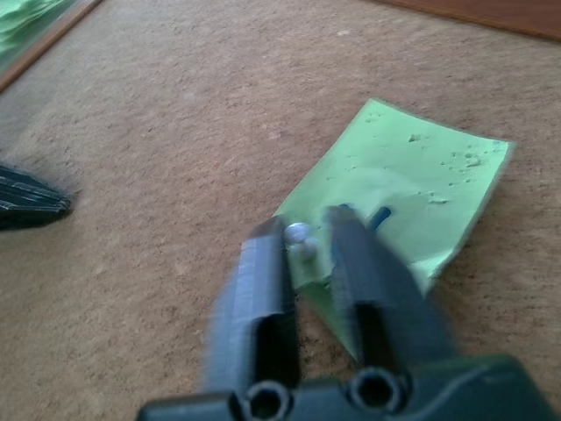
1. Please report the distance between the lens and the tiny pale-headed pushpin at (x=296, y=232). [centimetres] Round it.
10
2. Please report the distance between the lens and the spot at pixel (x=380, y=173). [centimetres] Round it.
12
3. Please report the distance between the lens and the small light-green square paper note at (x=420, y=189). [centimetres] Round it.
11
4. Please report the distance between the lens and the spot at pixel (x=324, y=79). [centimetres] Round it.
15
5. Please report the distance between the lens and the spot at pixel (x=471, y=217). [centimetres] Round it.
10
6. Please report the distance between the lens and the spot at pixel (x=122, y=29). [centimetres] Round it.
21
